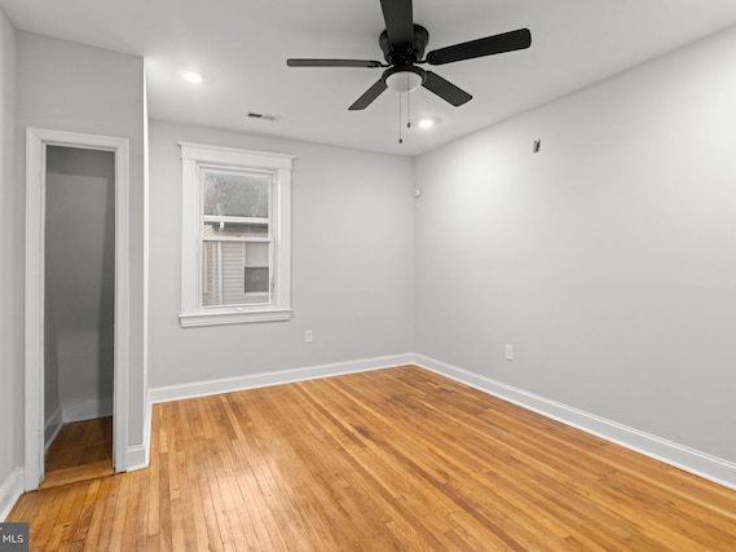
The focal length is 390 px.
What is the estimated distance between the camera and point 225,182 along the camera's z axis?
4.06m

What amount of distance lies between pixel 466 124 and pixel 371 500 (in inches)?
135

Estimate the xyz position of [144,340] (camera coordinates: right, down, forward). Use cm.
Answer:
(-149, 43, 250)

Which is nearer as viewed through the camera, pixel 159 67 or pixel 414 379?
pixel 159 67

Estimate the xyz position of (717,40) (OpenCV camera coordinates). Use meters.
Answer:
(2.10, -1.42, 2.42)

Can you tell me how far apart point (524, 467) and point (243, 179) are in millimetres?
3675

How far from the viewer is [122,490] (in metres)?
2.17

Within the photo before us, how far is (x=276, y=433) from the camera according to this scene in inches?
116

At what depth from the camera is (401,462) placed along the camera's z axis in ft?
8.39

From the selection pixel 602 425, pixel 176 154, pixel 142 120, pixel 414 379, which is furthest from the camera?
pixel 414 379

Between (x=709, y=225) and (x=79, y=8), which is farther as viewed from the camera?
(x=709, y=225)

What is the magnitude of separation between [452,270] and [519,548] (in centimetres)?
297

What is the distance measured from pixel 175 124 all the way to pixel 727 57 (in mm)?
4246

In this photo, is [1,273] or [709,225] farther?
[709,225]

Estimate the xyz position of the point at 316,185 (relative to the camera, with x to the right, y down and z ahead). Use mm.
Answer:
(-601, -1039, 4401)

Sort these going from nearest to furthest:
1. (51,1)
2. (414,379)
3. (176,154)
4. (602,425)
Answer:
1. (51,1)
2. (602,425)
3. (176,154)
4. (414,379)

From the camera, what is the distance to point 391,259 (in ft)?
16.1

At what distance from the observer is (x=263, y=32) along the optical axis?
2.32 meters

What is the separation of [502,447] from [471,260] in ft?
6.52

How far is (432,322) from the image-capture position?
15.6 feet

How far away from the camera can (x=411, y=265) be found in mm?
5054

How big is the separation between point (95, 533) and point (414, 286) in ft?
12.9

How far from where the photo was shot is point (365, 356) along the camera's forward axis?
473cm
